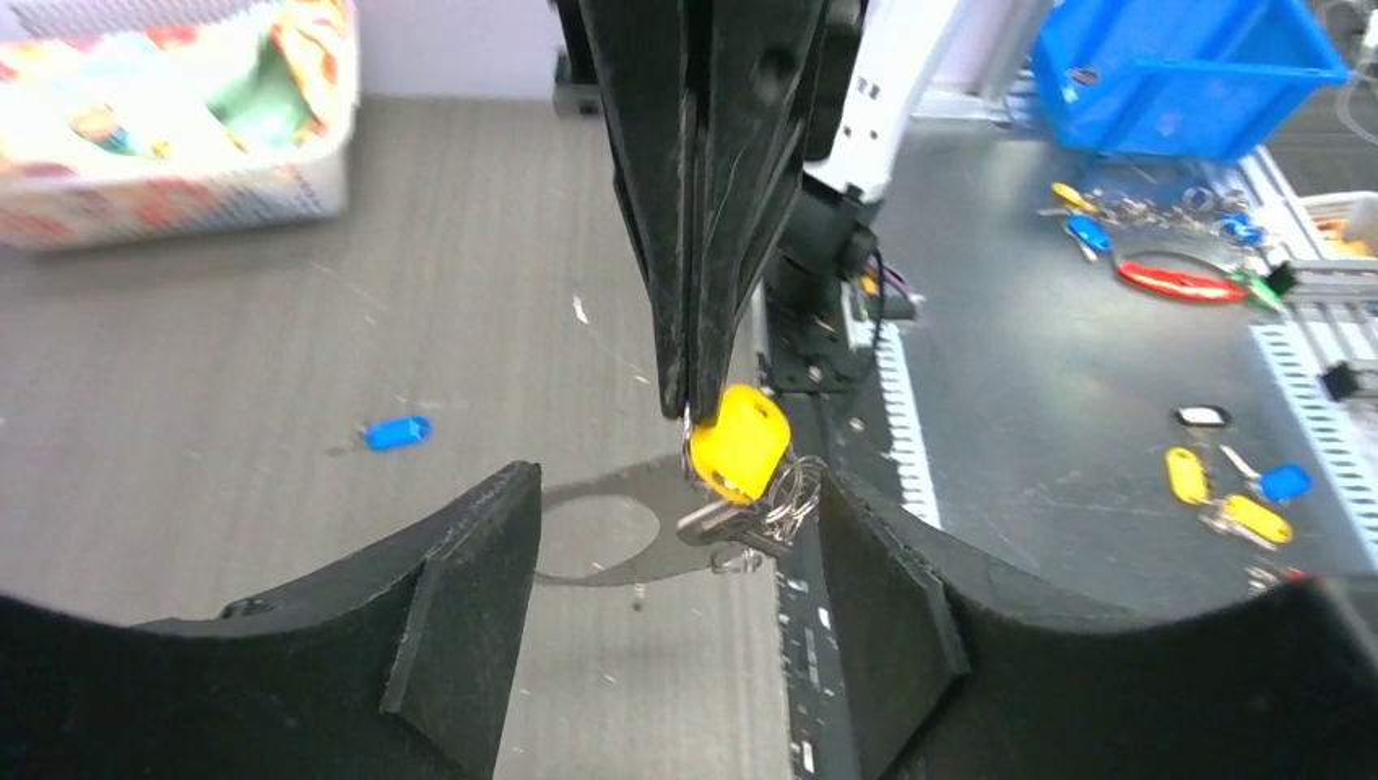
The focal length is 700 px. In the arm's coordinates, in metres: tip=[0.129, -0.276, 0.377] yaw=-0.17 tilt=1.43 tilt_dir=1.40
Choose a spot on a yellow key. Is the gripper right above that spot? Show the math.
Yellow key: at (738, 447)
Spot straight below the gripper: (669, 715)
Offset right in the picture: about 0.016 m
Offset up in the picture: about 0.015 m
Picture right, in the arm's axes = (cos(yaw), sin(yaw)) = (cos(-0.17), sin(-0.17)) = (0.986, -0.169)
Picture up, in the arm's axes = (-sin(yaw), cos(yaw)) = (0.169, 0.986)
Move = offset right * picture right + offset up * picture up = 0.016 * (0.986, -0.169) + 0.015 * (0.169, 0.986) = (0.018, 0.012) m
Goal = tip + move = (0.129, -0.276) + (0.018, 0.012) = (0.147, -0.264) m
Distance to move = sqrt(0.018^2 + 0.012^2) = 0.022 m
Lined up (within 0.02 m)? 0.022 >= 0.02, so no
